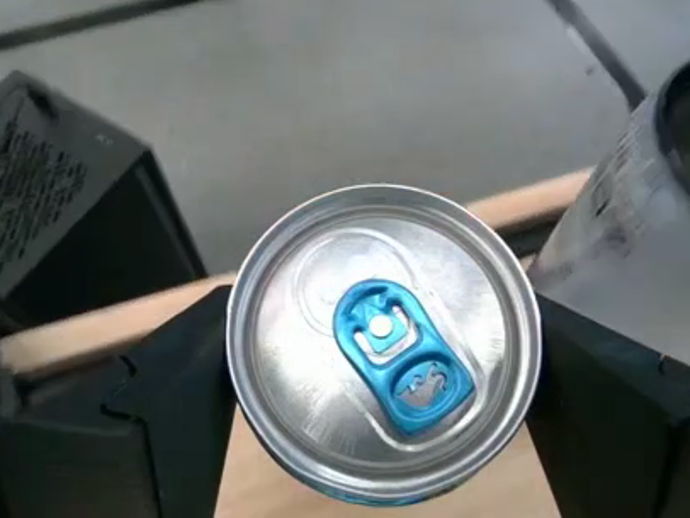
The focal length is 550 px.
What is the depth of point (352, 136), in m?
1.400
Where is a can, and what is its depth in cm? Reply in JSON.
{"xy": [383, 320], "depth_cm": 8.7}
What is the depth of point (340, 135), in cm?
140.0
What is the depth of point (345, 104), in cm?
145.2
